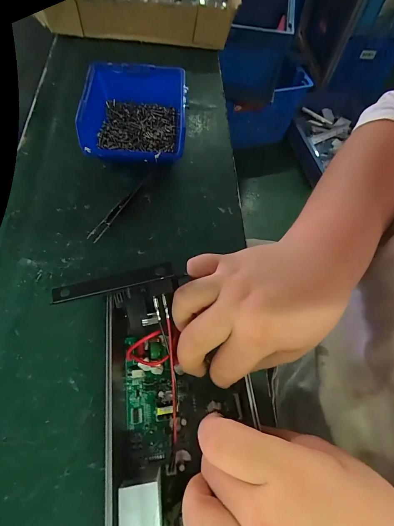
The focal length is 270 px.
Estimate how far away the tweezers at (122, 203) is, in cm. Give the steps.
Edge pixels: (154, 171), (88, 239)
Actual size across the line of sight ≈ 11.2 cm
Size in the image = √((154 − 88)² + (239 − 171)²) = 95 px
Distance from the camera = focal length × actual size / size in the image = 270 × 11.2 / 95 = 31.8 cm
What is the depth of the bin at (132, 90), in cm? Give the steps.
Edge pixels: (76, 113), (185, 113)
Actual size across the line of sight ≈ 14.0 cm
Size in the image = 185 − 76 = 109 px
Distance from the camera = focal length × actual size / size in the image = 270 × 14.0 / 109 = 34.7 cm
